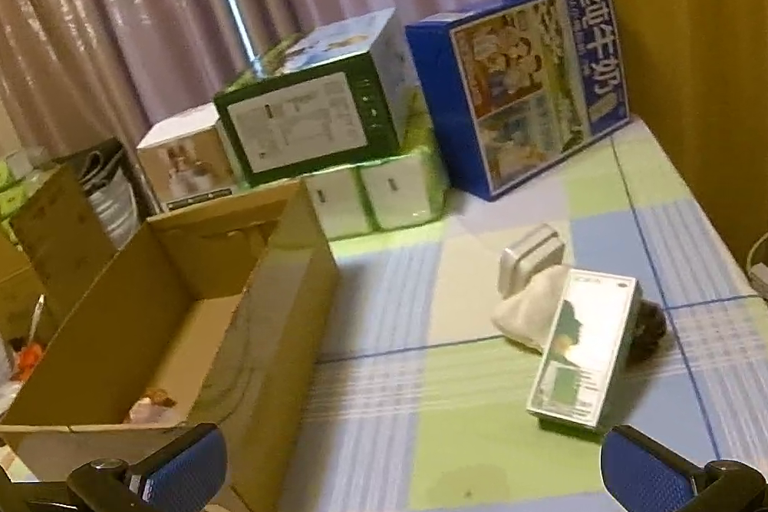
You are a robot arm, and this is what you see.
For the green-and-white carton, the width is 59 mm.
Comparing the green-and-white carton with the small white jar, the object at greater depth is the small white jar.
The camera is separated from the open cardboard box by 450 mm.
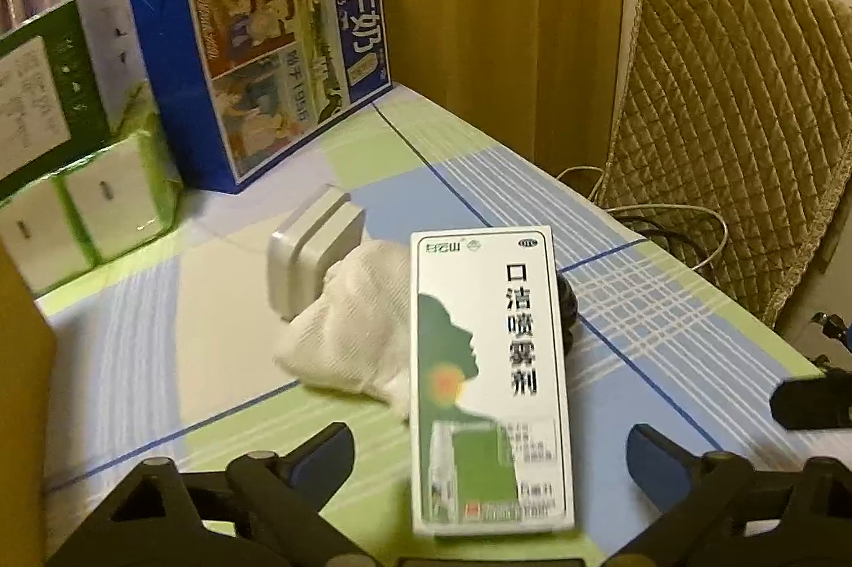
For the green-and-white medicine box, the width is 55 mm.
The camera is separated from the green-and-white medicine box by 167 mm.
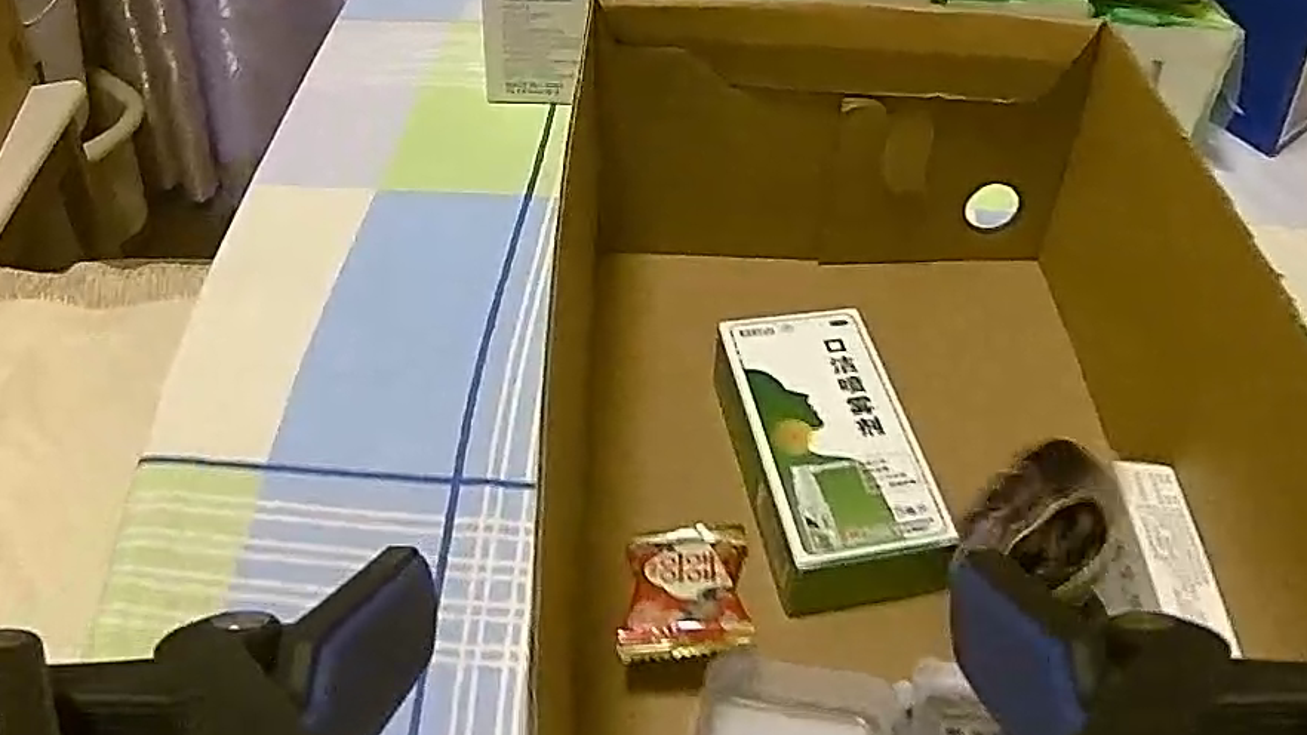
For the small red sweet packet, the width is 34 mm.
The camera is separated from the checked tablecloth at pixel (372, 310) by 459 mm.
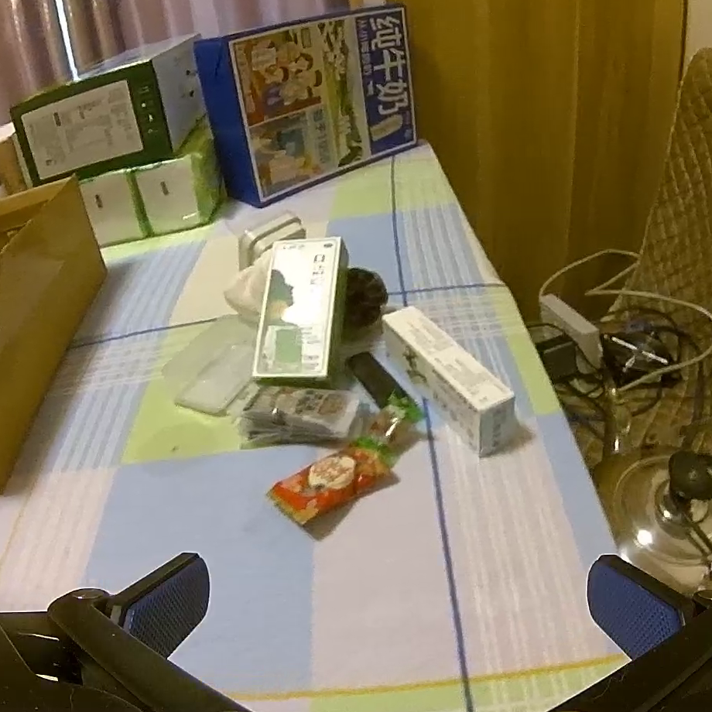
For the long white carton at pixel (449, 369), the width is 38 mm.
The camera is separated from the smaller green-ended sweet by 375 mm.
